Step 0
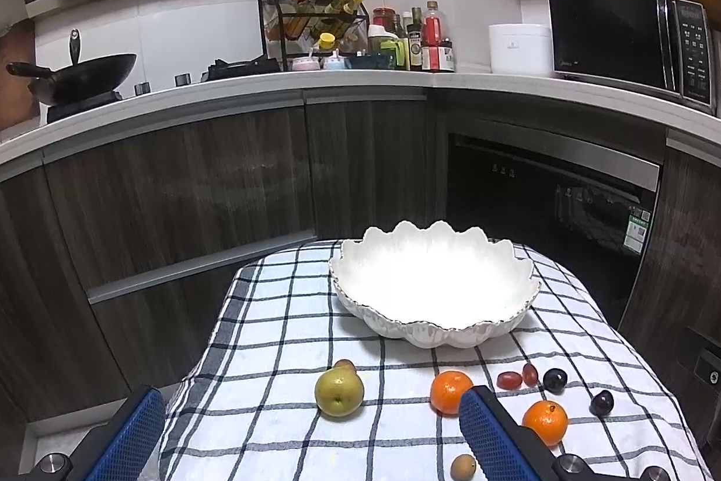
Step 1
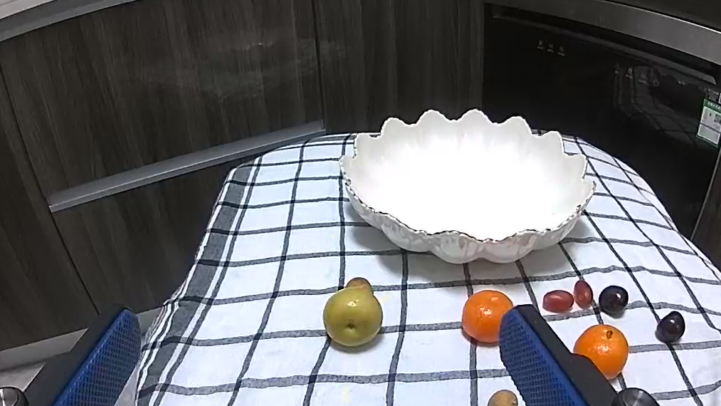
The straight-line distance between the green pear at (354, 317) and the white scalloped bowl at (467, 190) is 27.2 centimetres.
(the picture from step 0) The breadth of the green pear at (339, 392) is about 4.8 centimetres.
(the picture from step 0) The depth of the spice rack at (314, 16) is 94.8 centimetres.
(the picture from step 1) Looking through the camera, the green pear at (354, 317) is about 32.6 centimetres away.
